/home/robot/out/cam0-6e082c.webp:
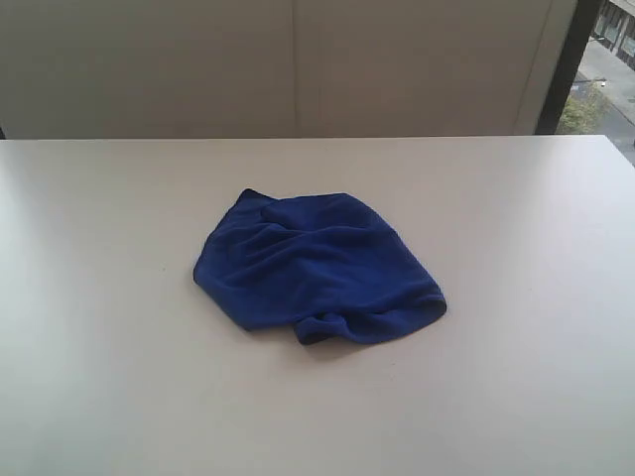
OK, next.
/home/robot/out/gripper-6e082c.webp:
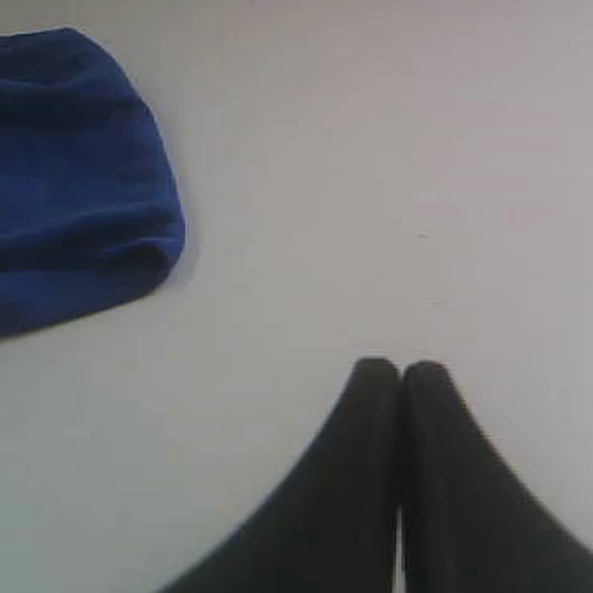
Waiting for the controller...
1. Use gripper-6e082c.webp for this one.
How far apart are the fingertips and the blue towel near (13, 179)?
~367 millimeters
